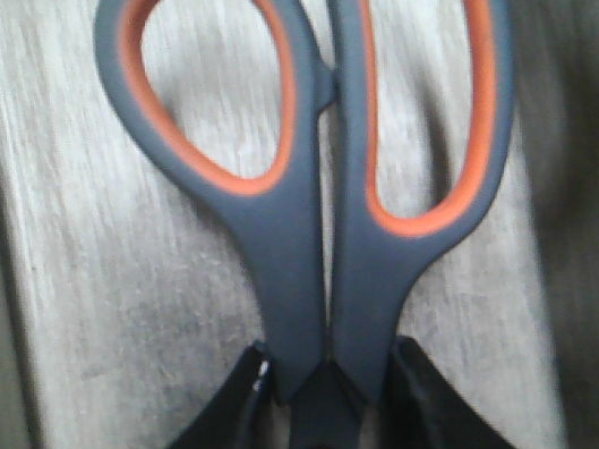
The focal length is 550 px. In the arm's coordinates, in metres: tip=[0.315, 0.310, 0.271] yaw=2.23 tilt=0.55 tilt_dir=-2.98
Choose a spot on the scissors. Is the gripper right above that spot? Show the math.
Scissors: at (328, 366)
Spot straight below the gripper: (324, 383)
Error right in the picture ≈ -0.001 m
Error up in the picture ≈ 0.004 m
Picture right, in the arm's axes = (cos(yaw), sin(yaw)) = (cos(2.23), sin(2.23)) = (-0.612, 0.790)
Picture up, in the arm's axes = (-sin(yaw), cos(yaw)) = (-0.790, -0.612)
Move = error right * picture right + error up * picture up = -0.001 * (-0.612, 0.790) + 0.004 * (-0.790, -0.612) = (-0.003, -0.003) m
New position = tip + move = (0.315, 0.310) + (-0.003, -0.003) = (0.312, 0.307) m
Length of the move = sqrt((-0.003)^2 + (-0.003)^2) = 0.004 m
Lined up (within 0.02 m)? 0.004 < 0.02, so yes
